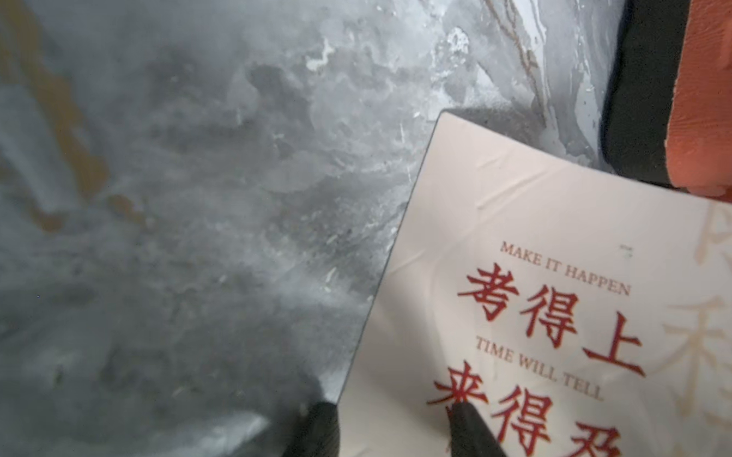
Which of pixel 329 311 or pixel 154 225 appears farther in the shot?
pixel 329 311

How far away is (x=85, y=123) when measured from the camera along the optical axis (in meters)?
0.067

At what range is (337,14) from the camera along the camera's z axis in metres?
0.088

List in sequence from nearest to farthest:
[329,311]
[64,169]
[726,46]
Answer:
[64,169] → [329,311] → [726,46]

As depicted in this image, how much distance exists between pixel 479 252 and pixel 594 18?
0.414 ft

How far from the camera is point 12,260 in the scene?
0.210 ft

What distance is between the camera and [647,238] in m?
0.098

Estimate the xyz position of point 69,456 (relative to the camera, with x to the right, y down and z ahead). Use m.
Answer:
(-0.053, 0.038, 0.071)

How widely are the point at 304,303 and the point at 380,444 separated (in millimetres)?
42

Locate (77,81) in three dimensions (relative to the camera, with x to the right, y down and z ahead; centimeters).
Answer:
(-4.8, -2.3, 6.5)

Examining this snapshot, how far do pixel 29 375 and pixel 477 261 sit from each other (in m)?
0.096

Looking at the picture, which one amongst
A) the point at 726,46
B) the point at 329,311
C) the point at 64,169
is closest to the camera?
the point at 64,169

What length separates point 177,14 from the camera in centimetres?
7.1

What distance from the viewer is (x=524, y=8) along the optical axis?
0.126m

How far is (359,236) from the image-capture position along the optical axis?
9.9cm

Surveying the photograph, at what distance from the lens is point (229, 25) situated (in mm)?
76

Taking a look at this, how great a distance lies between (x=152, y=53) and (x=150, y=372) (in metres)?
0.057

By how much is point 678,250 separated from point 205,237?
12.3 cm

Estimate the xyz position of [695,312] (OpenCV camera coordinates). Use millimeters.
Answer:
(91, 22, 94)

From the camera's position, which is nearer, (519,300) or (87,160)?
(87,160)

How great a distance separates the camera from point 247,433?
8.8cm

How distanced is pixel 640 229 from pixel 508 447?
2.69 inches

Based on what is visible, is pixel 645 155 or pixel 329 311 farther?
pixel 645 155
